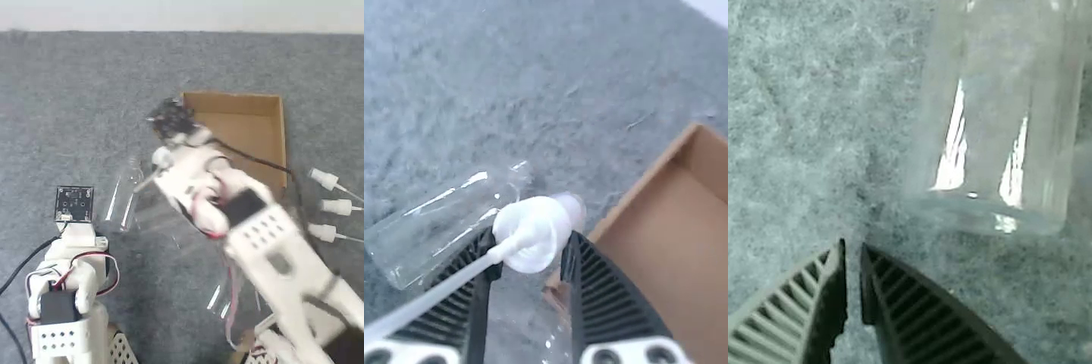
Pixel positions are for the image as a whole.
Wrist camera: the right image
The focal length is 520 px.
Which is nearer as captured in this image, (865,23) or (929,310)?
(929,310)

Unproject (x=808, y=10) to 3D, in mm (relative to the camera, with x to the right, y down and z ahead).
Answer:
(-31, -52, 160)

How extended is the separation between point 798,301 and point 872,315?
17 mm

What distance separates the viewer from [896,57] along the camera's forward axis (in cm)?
15.6

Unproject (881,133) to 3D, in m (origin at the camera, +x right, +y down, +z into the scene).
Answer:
(-0.008, -0.014, 0.150)

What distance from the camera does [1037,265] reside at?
5.52 inches

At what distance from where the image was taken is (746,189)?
149 millimetres

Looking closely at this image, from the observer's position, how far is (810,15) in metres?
0.160

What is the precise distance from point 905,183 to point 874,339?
0.044 m

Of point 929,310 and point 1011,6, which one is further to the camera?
point 1011,6

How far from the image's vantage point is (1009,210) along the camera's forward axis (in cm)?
13.1

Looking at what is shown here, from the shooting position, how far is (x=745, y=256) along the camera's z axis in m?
0.144

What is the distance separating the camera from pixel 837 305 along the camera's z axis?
119mm

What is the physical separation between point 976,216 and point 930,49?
0.053 meters

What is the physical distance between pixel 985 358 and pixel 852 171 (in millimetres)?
74

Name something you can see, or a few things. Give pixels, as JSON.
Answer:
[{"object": "clear bottle", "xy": [1007, 93]}]

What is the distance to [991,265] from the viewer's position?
141 millimetres
